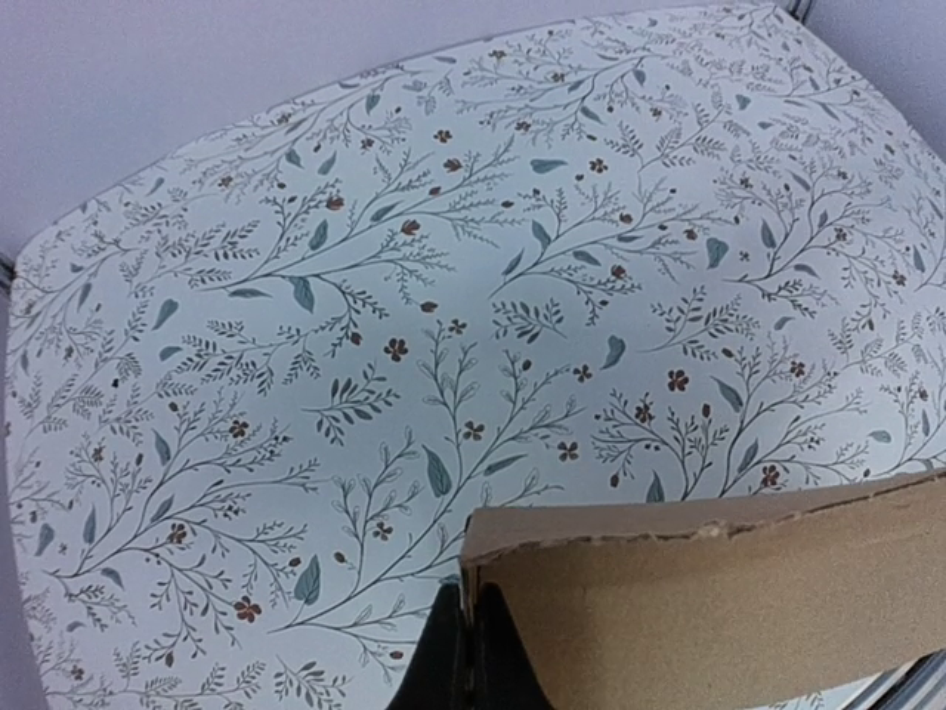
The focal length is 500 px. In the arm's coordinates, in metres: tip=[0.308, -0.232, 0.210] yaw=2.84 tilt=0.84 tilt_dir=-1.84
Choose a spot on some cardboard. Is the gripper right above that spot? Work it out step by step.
Cardboard: at (760, 599)
Going straight down, the gripper lands at: (480, 571)
Offset right in the picture: about 0.080 m
Offset up in the picture: about -0.009 m
Picture right, in the arm's axes = (cos(yaw), sin(yaw)) = (cos(2.84), sin(2.84)) = (-0.955, 0.297)
Picture up, in the arm's axes = (-sin(yaw), cos(yaw)) = (-0.297, -0.955)
Move = offset right * picture right + offset up * picture up = 0.080 * (-0.955, 0.297) + (-0.009) * (-0.297, -0.955) = (-0.074, 0.032) m
Goal = tip + move = (0.308, -0.232) + (-0.074, 0.032) = (0.234, -0.200) m
Length of the move = sqrt((-0.074)^2 + 0.032^2) = 0.081 m
Lined up (within 0.02 m)? 0.081 >= 0.02, so no
